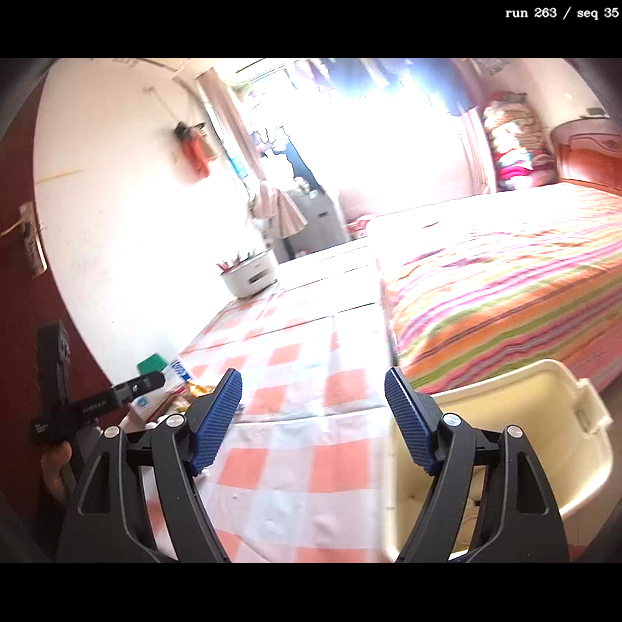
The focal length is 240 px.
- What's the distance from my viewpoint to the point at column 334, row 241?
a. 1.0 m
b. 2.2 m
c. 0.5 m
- b
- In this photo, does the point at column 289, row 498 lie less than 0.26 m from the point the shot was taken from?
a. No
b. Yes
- b
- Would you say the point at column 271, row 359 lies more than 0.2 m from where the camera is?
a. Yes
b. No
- a
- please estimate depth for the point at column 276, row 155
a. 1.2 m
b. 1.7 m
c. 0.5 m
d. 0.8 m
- b
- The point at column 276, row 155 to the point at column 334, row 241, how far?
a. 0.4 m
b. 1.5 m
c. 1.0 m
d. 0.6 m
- c
